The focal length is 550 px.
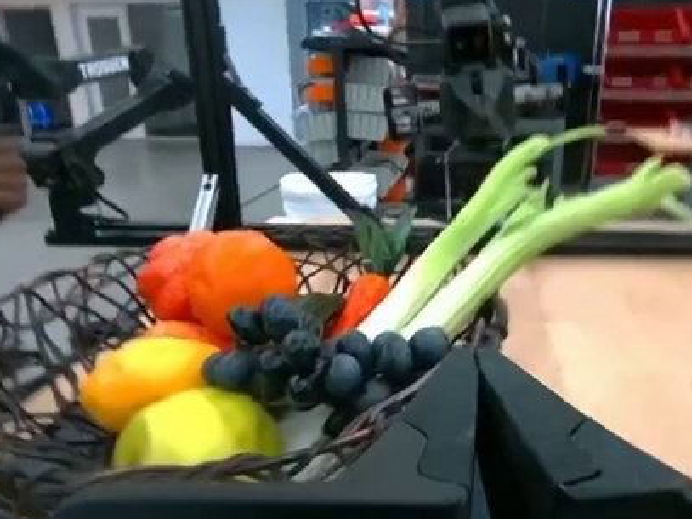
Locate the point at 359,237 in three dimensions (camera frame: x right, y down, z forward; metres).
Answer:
(0.012, -0.017, 0.435)

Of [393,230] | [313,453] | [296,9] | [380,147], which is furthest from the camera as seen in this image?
[296,9]

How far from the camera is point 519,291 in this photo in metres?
0.59

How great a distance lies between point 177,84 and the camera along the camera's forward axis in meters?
0.74

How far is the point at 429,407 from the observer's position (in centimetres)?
7.5

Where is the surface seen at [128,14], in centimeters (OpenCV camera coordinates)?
(-172.2, -196.4, 469.4)

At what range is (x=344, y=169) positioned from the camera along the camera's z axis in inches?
104.51

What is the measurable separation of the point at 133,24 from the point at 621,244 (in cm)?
487.9

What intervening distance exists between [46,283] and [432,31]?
0.42m

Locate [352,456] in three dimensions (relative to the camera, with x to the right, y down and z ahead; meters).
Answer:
(0.003, 0.076, 0.210)

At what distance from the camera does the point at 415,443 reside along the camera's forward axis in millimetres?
65

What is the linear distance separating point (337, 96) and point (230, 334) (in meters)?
2.30

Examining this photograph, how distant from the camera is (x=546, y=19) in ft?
11.56

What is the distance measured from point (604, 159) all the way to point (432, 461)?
401.9cm

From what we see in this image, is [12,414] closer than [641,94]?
Yes

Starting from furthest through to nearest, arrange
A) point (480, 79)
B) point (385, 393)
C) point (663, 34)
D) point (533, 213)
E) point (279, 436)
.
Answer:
point (663, 34) → point (480, 79) → point (533, 213) → point (279, 436) → point (385, 393)

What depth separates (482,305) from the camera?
0.31 metres

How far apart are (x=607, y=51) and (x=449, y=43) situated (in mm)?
3468

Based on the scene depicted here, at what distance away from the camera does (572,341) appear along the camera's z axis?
47.8 centimetres

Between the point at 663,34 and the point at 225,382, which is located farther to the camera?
the point at 663,34

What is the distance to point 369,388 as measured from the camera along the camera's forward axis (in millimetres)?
237
